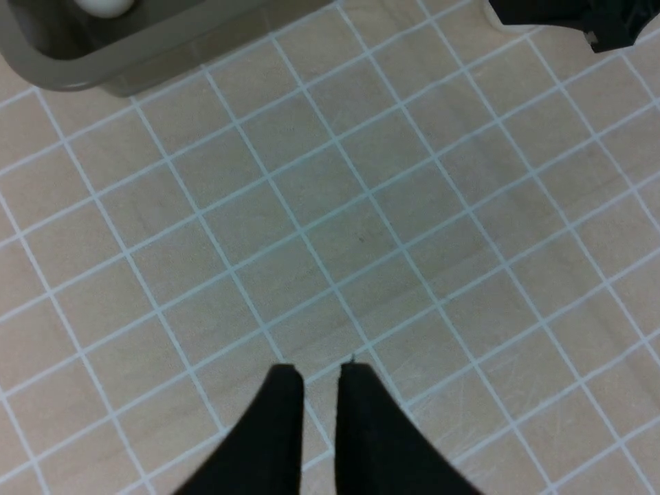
how far is it pixel (166,179) to pixel (579,271)
Measure in inches.
10 inches.
In this picture, how far from the camera is pixel (428,430)? Measure in inches.
14 inches.
Estimate how far from the lens pixel (575,151) is. Measure in inches.
16 inches.
